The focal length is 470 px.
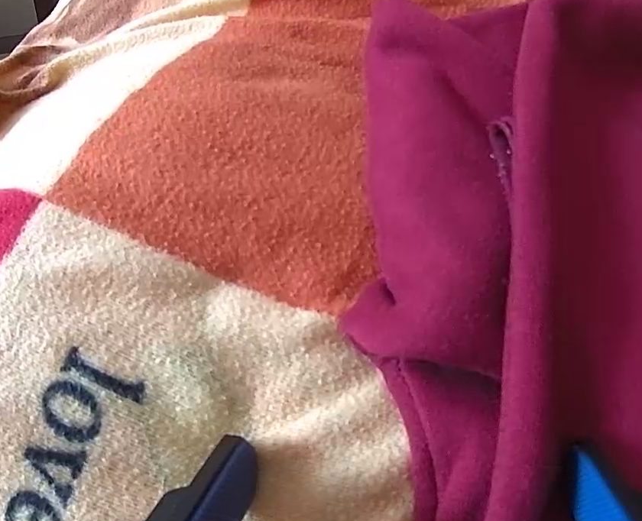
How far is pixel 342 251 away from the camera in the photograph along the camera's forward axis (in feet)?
0.463

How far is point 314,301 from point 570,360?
0.072 metres

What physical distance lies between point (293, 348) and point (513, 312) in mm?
59

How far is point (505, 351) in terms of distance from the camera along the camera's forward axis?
9.9 cm

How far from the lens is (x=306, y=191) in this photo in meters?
0.148

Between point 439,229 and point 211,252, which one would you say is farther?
point 211,252

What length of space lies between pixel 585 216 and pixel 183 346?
11.8cm

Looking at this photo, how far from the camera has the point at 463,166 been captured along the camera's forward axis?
0.125 meters

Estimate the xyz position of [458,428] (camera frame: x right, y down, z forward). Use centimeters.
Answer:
(3.2, 4.0, 10.4)

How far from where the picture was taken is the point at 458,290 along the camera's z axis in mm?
105

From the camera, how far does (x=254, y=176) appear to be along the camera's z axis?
14.7cm

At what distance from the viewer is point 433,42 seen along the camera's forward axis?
155 mm

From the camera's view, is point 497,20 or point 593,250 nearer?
point 593,250

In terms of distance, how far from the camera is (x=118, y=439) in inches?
4.12

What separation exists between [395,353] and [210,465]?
5.1 cm

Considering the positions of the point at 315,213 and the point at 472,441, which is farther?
the point at 315,213

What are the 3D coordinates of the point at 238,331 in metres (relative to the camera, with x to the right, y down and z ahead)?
(-0.023, 0.019, 0.126)

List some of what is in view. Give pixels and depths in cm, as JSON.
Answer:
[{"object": "checked blanket", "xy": [214, 163], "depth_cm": 14.6}]
